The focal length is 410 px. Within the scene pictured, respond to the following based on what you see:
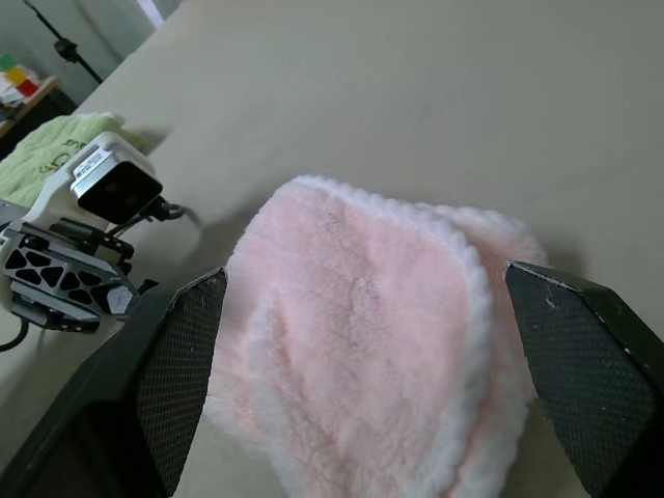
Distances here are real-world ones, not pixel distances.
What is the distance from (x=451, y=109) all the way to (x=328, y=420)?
8.69 inches

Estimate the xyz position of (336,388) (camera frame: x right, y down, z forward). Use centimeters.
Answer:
(0.3, 5.0, 14.5)

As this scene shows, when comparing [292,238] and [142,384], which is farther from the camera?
[292,238]

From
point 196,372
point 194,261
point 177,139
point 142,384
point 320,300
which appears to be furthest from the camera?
point 177,139

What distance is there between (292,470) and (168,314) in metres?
0.10

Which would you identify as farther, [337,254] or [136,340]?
[337,254]

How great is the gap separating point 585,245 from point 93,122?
1.546ft

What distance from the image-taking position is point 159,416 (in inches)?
2.54

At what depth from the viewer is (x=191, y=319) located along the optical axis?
79 millimetres

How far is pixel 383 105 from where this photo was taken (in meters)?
0.31

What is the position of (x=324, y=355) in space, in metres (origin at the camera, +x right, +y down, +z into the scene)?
(-0.001, 0.040, 0.153)

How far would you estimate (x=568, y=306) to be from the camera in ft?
0.25

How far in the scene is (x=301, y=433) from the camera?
0.14 metres

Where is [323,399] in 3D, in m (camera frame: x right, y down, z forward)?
(-0.001, 0.054, 0.145)

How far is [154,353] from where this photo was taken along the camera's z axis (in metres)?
0.06

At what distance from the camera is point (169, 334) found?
6.8 cm

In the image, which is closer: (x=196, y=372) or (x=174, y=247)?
(x=196, y=372)

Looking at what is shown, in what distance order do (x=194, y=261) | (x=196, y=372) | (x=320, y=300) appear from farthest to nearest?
(x=194, y=261) → (x=320, y=300) → (x=196, y=372)

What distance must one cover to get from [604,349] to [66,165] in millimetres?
282

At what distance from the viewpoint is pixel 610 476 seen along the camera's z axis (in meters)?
0.06

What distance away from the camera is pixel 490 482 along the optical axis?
11.4cm

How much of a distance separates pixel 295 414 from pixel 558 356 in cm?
9.5

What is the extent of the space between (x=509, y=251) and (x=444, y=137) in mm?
130
